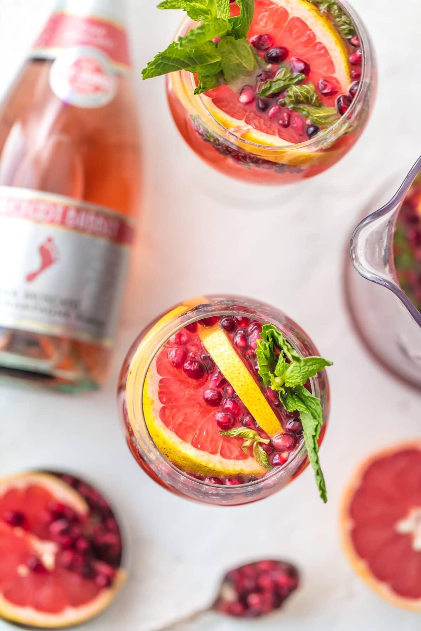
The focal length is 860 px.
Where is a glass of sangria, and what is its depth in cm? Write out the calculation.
Location: (222, 400)
Endpoints: (146, 328), (324, 498)
Apparent size = √((324 - 146)² + (498 - 328)²) = 246 px
True size ≈ 11.2 cm
Distance from the camera = focal length · true size / apparent size = 860 · 11.2 / 246 = 39.2 cm
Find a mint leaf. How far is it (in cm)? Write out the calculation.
Location: (309, 428)
Endpoints: (298, 385), (326, 501)
Apparent size = √((326 - 298)² + (501 - 385)²) = 119 px
True size ≈ 5.2 cm
Distance from the camera = focal length · true size / apparent size = 860 · 5.2 / 119 = 37.6 cm
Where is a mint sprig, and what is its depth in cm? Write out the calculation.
Location: (293, 388)
Endpoints: (269, 324), (326, 501)
Apparent size = √((326 - 269)² + (501 - 324)²) = 186 px
True size ≈ 8.1 cm
Distance from the camera = focal length · true size / apparent size = 860 · 8.1 / 186 = 37.5 cm
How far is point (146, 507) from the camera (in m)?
0.515
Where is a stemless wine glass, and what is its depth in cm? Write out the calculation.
Location: (137, 400)
Endpoints: (207, 296), (207, 502)
Apparent size = 502 - 296 = 206 px
True size ≈ 9.6 cm
Distance from the camera = focal length · true size / apparent size = 860 · 9.6 / 206 = 40.1 cm
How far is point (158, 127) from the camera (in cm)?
52.1
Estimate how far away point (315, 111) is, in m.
0.407
